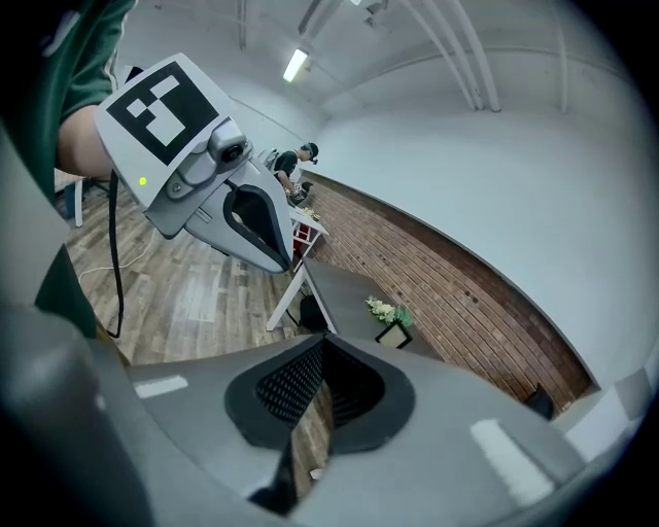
<question>Work out how far the spot at pixel x=346, y=227 is from the spot at pixel x=257, y=332.
A) 8.5 ft
B) 3.2 ft
C) 5.2 ft</question>
<answer>C</answer>
<question>From where the camera sits, does the spot at pixel x=418, y=157 lie nearer than the spot at pixel x=337, y=151?
A) No
B) Yes</question>
<answer>B</answer>
<question>depth of the spot at pixel x=215, y=261
A) 1.5 ft
B) 4.9 ft
C) 2.7 ft</question>
<answer>B</answer>
<question>The spot at pixel x=257, y=332 — depth?
A) 3.8 ft
B) 6.4 ft</question>
<answer>A</answer>
